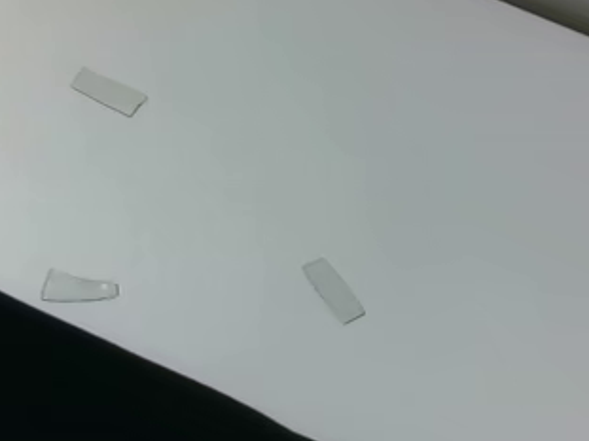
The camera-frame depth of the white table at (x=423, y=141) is 511mm.
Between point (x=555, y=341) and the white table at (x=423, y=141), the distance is 103mm.
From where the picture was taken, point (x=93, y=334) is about 461mm away.
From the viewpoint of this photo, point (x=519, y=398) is 476mm away.
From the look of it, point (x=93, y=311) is 465mm from the camera.
